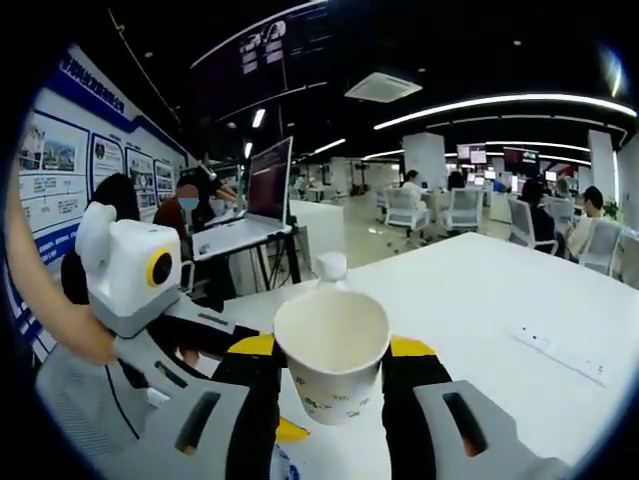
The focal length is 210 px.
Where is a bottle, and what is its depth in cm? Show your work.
Position in the image: (331, 262)
Opposite edges: (319, 271), (347, 270)
Span in pixels = sqrt((347 - 319)^2 + (271 - 270)^2) = 28 px
Physical span ≈ 3.1 cm
Distance = focal length * physical span / span in pixels = 210 * 3.1 / 28 = 23.2 cm
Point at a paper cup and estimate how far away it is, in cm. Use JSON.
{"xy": [331, 332], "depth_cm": 9.2}
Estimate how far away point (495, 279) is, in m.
0.44
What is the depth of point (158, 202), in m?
2.52
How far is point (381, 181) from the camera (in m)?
5.30
